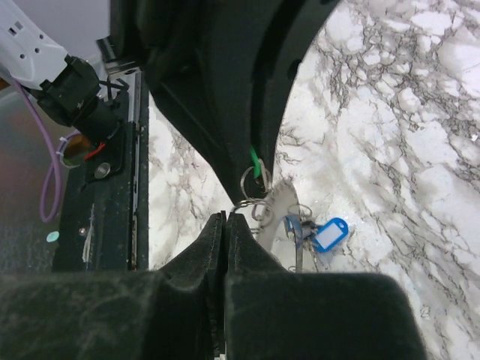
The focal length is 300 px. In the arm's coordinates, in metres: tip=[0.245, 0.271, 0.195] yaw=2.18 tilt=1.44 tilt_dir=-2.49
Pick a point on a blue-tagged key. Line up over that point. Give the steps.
Blue-tagged key: at (331, 234)
Spot straight below the gripper: (289, 292)
Gap right in the picture ≈ 0.050 m
Gap up in the picture ≈ 0.048 m
Picture right, in the arm's axes = (cos(yaw), sin(yaw)) = (cos(2.18), sin(2.18)) = (-0.572, 0.820)
Picture up, in the arm's axes = (-sin(yaw), cos(yaw)) = (-0.820, -0.572)
Move = gap right * picture right + gap up * picture up = 0.050 * (-0.572, 0.820) + 0.048 * (-0.820, -0.572) = (-0.068, 0.014) m
Target = tip + move = (0.245, 0.271) + (-0.068, 0.014) = (0.177, 0.285) m
Length of the move = sqrt((-0.068)^2 + 0.014^2) = 0.069 m
Lined up before moving (within 0.02 m)? 0.069 >= 0.02, so no
